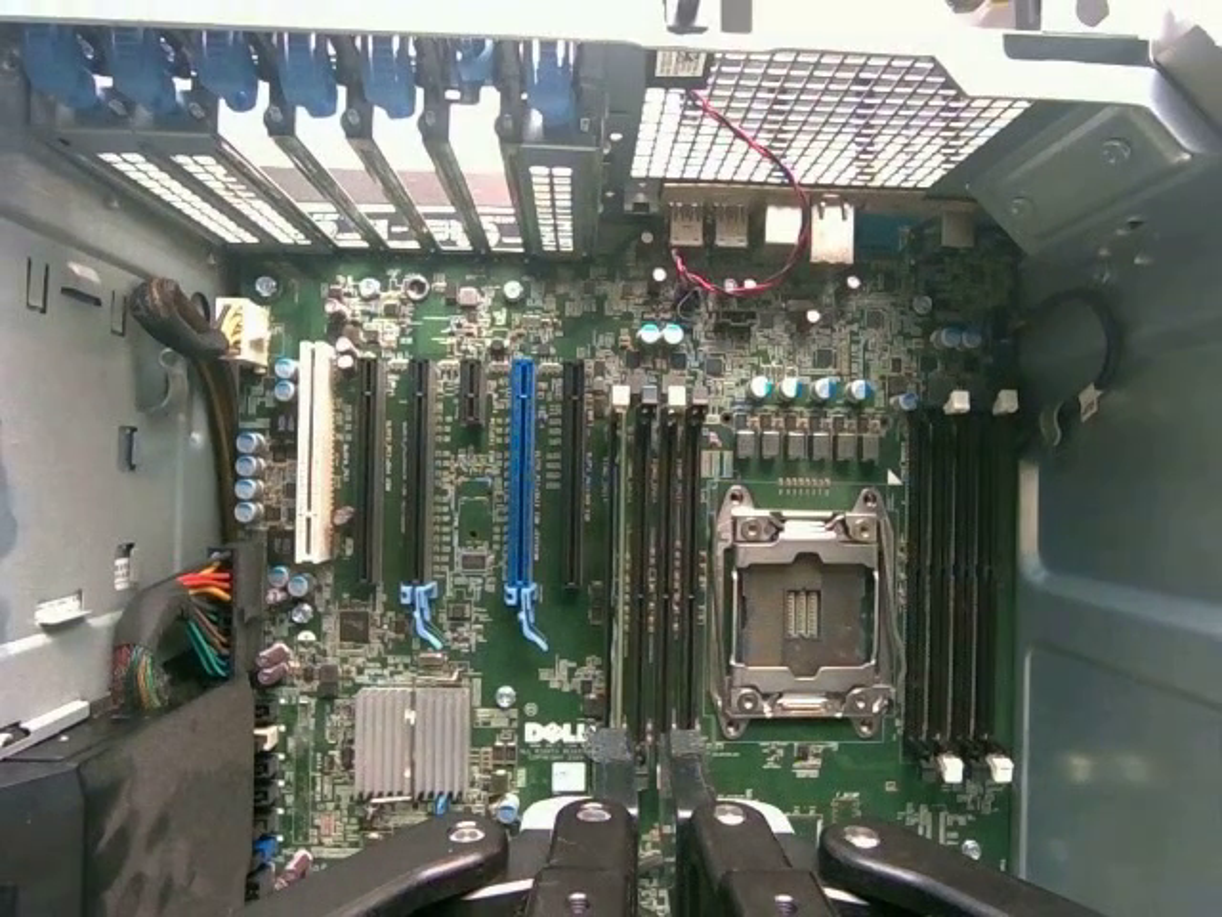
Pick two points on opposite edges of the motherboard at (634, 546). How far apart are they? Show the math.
Real size ~ 30.9 cm
Edge pixels: (270, 546), (1012, 546)
Apparent size = 1012 - 270 = 742 px
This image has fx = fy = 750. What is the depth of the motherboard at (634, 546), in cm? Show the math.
Depth = focal length * real size / apparent size = 750 * 30.9 / 742 = 31.2 cm
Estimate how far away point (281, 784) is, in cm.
30.4
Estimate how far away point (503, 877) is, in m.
0.08
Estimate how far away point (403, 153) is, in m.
0.21
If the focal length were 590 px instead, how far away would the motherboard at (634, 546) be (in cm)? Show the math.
Depth = focal length * real size / apparent size = 590 * 30.9 / 742 = 24.6 cm
